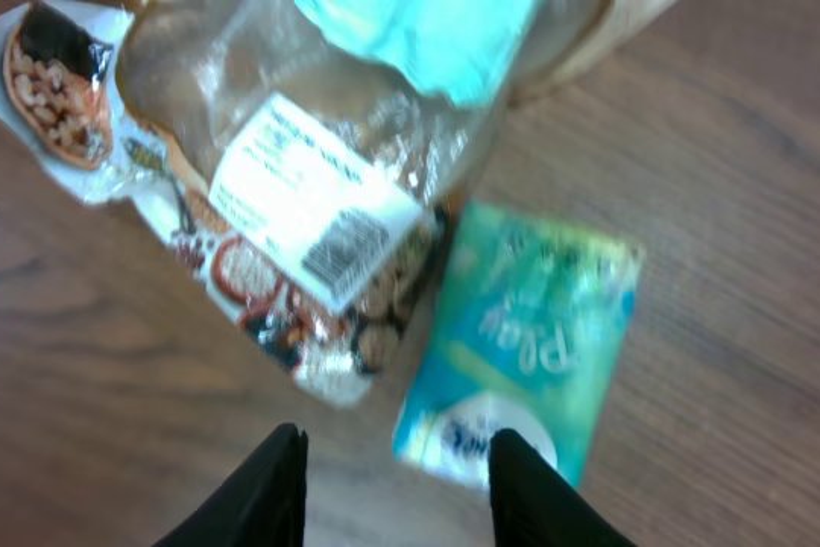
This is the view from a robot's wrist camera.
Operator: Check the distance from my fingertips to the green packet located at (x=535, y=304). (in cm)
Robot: 5.3 centimeters
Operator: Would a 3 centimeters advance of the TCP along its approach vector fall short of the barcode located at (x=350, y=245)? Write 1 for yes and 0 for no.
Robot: 1
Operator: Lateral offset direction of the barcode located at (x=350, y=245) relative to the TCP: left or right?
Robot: Left
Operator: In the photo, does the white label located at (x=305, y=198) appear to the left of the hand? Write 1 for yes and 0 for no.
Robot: 1
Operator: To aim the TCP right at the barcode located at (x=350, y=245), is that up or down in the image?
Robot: Up
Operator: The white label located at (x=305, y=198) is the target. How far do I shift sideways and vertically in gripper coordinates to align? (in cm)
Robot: 2.8 centimeters to the left; 3.5 centimeters up
